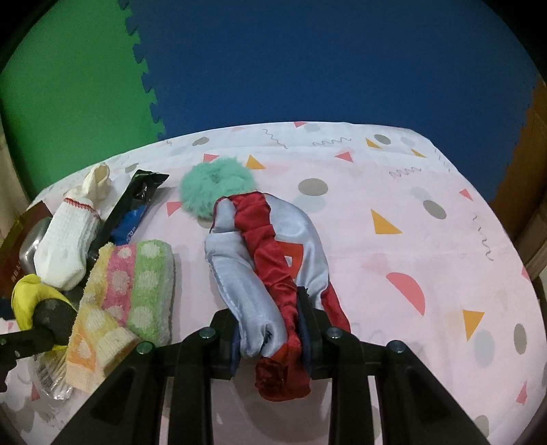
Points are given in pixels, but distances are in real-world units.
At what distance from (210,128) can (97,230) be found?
11.80 inches

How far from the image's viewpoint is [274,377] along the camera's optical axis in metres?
0.085

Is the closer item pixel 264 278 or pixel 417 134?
pixel 264 278

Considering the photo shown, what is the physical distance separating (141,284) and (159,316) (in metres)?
0.025

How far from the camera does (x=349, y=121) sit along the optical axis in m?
0.337

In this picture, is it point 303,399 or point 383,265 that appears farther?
point 383,265

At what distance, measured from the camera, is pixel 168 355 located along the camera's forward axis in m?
0.068

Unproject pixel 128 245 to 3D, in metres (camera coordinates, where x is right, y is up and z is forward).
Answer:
(-0.109, -0.008, 0.135)

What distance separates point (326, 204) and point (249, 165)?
0.115 metres

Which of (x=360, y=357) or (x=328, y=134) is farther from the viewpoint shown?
(x=328, y=134)

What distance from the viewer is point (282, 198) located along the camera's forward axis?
199 mm

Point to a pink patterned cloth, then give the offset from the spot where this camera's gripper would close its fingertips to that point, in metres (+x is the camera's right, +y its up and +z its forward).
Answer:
(392, 212), offset (0.117, 0.059, 0.046)

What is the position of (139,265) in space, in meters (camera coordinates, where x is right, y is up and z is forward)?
(-0.090, -0.020, 0.124)

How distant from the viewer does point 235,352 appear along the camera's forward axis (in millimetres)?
75

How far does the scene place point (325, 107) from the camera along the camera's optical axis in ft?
1.062

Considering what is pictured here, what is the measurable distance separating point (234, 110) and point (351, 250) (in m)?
0.332

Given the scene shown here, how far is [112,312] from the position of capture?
9.6cm

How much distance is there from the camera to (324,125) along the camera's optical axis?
324mm
